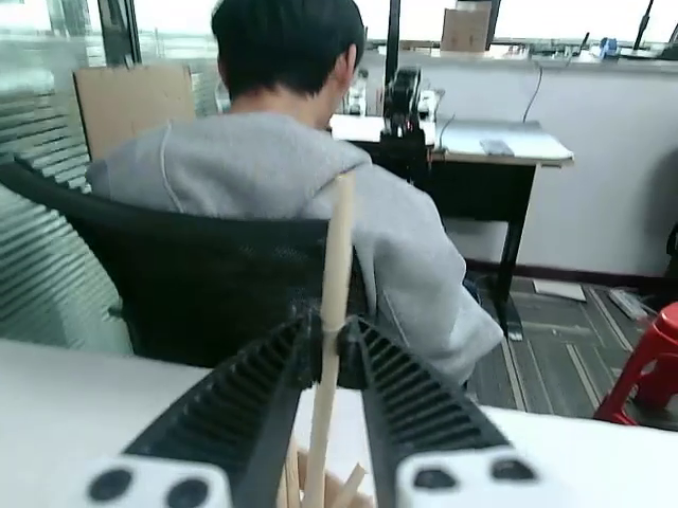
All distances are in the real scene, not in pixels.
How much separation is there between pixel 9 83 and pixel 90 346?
593mm

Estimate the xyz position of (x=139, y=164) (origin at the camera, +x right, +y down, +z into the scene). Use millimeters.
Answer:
(-233, -100, 536)

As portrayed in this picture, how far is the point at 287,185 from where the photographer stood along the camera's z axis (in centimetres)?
48.6

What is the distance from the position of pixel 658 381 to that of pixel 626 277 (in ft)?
2.520

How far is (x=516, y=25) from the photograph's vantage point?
203.1 cm

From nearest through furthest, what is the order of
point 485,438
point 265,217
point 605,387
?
point 485,438 → point 265,217 → point 605,387

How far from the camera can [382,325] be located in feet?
1.847

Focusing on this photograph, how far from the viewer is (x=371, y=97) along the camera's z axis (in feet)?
5.666

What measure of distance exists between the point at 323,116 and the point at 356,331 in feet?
1.772

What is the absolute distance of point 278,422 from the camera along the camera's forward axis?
3.88 inches

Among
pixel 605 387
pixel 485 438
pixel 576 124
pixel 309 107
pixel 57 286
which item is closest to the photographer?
pixel 485 438

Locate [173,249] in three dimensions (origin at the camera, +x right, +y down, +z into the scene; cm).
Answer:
(-18.6, -0.5, 50.9)

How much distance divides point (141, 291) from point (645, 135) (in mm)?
1958

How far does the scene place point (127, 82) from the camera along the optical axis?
3.779 feet

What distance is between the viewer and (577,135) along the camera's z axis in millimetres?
1912

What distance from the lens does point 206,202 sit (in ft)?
1.648

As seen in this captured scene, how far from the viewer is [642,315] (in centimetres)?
187.2

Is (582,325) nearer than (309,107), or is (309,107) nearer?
(309,107)

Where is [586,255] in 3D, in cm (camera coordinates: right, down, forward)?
(103.7, 0.6, 209.4)

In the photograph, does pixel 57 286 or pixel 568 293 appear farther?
pixel 568 293

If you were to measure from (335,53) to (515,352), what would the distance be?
137.5cm

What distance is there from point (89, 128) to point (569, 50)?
1782 mm

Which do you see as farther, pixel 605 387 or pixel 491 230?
pixel 491 230
